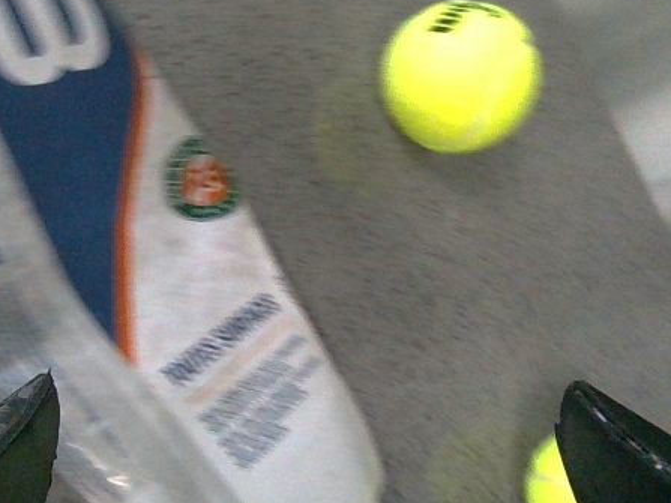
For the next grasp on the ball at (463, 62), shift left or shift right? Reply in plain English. right
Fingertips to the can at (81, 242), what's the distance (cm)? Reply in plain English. Close to 9.1 cm.
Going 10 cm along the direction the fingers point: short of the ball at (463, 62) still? yes
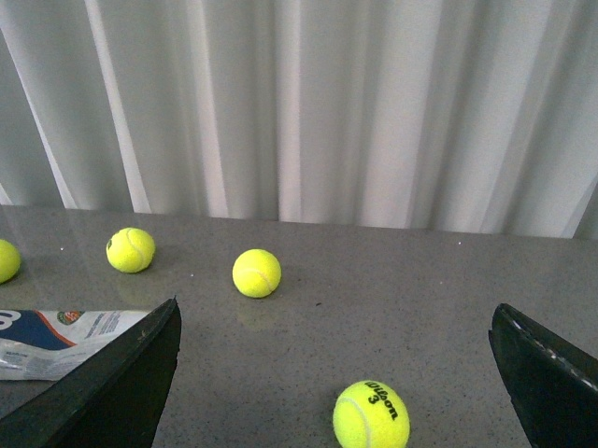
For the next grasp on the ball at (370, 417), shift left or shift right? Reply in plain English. right
